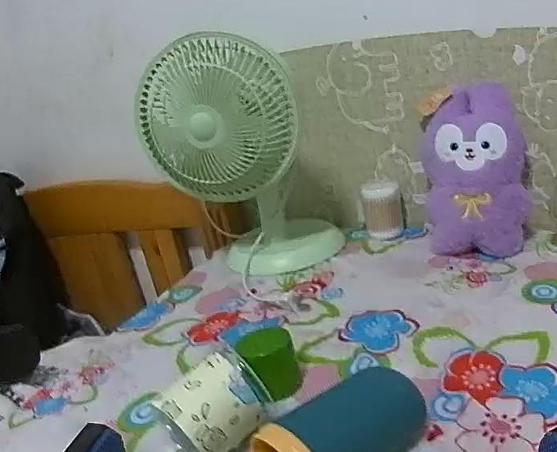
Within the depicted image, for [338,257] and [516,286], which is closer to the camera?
[516,286]

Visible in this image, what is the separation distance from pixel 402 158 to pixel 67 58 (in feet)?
2.34

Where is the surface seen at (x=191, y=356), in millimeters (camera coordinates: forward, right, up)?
(502, -92, -134)

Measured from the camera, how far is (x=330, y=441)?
271 mm

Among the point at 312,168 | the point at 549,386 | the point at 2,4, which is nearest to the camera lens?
the point at 549,386

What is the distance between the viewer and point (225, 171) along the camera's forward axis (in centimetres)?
60.3

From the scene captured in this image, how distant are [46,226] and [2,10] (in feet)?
1.78

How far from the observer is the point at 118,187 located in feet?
3.05

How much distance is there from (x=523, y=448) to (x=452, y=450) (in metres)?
0.05

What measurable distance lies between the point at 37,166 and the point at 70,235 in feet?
0.67

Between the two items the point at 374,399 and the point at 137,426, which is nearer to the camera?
the point at 374,399

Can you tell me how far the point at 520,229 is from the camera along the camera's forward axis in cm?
56.6

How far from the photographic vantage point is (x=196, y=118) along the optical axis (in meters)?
0.57

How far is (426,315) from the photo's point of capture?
18.98 inches

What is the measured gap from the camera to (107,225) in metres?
0.98

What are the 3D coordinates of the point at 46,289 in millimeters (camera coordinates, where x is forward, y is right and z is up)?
(1058, -538, -133)

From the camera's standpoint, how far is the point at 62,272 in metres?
1.11

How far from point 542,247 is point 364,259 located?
0.24 meters

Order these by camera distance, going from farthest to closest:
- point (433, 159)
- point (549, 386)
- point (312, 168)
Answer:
point (312, 168)
point (433, 159)
point (549, 386)

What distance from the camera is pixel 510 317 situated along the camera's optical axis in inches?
17.49

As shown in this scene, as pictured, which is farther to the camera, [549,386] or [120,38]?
[120,38]

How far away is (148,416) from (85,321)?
2.544 feet

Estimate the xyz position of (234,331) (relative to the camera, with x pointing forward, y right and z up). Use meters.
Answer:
(0.533, -0.049, -0.113)
